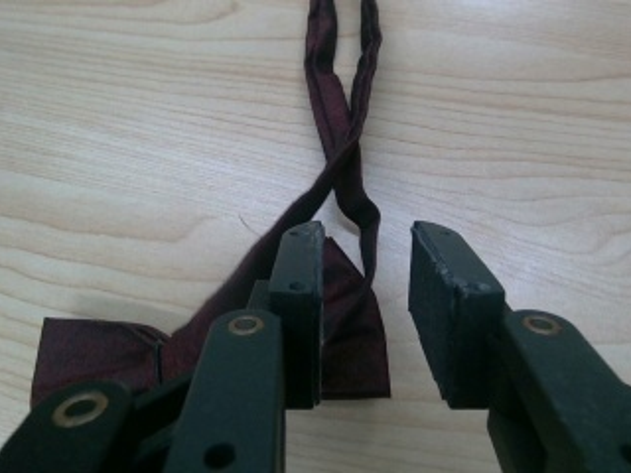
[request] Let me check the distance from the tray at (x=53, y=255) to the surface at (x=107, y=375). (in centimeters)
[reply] no tray in this image
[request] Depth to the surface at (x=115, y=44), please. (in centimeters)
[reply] 19.2
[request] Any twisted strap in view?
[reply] yes
